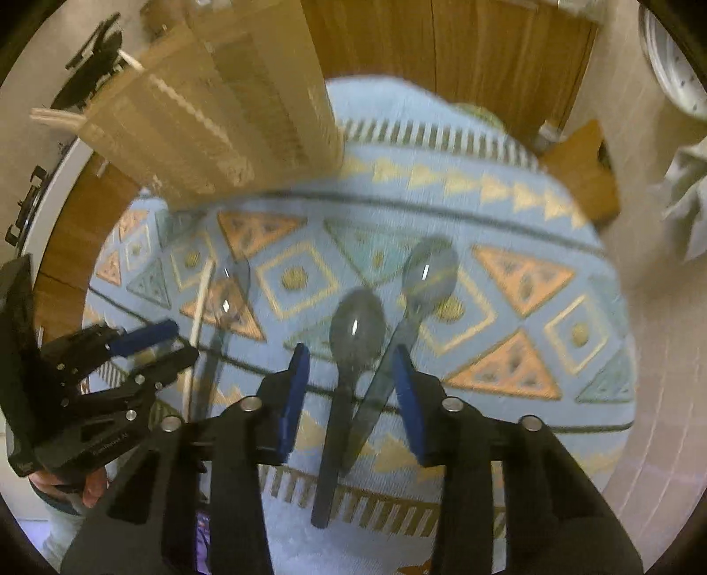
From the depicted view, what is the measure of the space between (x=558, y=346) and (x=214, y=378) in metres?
0.246

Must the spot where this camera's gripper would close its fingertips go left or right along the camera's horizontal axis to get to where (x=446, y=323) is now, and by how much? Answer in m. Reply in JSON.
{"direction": "right", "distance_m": 0.057}

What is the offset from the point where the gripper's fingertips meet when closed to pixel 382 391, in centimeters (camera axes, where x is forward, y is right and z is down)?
(2.7, 1.7, 2.6)

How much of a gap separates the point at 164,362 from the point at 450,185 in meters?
0.241

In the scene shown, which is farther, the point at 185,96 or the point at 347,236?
the point at 347,236

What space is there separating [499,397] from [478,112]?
103.8cm

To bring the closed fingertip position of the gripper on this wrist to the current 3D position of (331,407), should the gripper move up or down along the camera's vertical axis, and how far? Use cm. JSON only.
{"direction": "down", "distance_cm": 3.9}

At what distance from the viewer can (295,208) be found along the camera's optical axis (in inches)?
7.93

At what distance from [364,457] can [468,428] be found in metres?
0.109

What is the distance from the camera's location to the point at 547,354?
14.3 centimetres

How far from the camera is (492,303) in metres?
0.159

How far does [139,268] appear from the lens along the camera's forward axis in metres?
0.222

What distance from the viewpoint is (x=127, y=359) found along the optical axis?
19.8 cm

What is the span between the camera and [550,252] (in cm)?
15.8

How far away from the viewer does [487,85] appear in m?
0.688

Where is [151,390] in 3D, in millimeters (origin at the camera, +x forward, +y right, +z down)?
(128, -127, 65)

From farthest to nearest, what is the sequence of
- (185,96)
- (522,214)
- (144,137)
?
(522,214) → (144,137) → (185,96)

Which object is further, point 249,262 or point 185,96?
point 249,262

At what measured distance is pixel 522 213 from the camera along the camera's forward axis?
0.555 ft

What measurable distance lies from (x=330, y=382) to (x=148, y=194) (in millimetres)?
306

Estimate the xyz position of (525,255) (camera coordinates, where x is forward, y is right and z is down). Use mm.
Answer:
(162, 120, -22)

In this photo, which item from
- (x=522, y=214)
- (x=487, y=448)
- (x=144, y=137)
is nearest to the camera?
(x=487, y=448)

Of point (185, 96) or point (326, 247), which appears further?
point (326, 247)

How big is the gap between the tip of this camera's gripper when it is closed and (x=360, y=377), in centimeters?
3.7

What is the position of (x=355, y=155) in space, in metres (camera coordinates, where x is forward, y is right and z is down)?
(0.206, 0.002, -0.108)

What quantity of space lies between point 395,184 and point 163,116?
6.73 inches

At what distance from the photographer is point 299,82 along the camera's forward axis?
0.114 m
